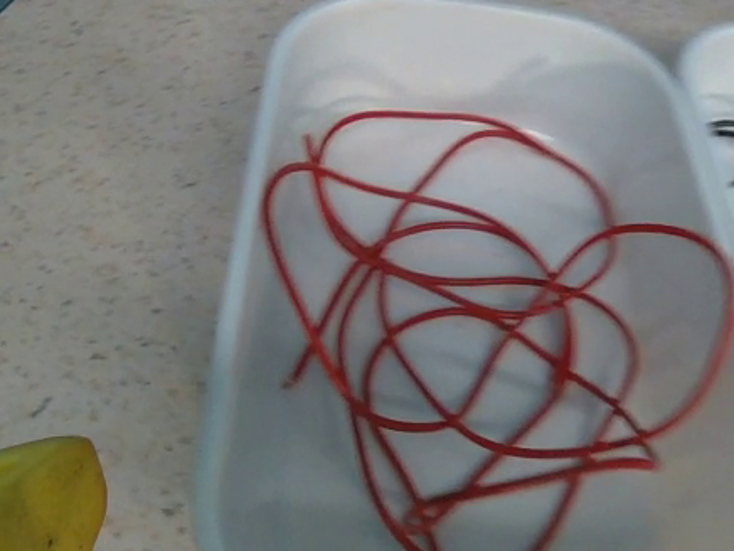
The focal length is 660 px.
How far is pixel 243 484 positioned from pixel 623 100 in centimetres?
21.5

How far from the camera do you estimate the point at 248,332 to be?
18.9cm

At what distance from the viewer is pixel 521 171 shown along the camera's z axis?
0.993 feet

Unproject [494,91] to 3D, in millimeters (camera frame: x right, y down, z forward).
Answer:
(60, -86, 300)

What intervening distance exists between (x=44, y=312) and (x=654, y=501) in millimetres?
230

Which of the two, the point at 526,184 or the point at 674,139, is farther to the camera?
the point at 526,184

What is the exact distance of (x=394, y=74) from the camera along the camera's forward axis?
294 millimetres

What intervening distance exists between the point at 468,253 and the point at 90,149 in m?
0.172

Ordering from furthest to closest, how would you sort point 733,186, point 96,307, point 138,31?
point 138,31
point 733,186
point 96,307

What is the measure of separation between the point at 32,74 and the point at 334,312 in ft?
0.620

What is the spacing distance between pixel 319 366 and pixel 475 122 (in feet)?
0.473

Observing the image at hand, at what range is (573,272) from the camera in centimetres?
27.4

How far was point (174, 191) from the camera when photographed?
0.285 meters

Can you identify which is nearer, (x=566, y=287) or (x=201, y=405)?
(x=201, y=405)

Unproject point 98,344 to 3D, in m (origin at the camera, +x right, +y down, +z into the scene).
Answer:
(-0.097, 0.025, 0.247)

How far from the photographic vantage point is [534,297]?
256mm

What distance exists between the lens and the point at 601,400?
24.5cm

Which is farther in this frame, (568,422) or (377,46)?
(377,46)

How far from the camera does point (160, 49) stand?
328 mm

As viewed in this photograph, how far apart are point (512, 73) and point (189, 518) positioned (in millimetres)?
223

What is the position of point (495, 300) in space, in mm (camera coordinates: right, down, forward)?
(53, 10, 266)

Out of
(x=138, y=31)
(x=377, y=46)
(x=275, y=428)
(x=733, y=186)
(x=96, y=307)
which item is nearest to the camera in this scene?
(x=275, y=428)

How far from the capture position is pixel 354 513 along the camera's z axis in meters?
0.220
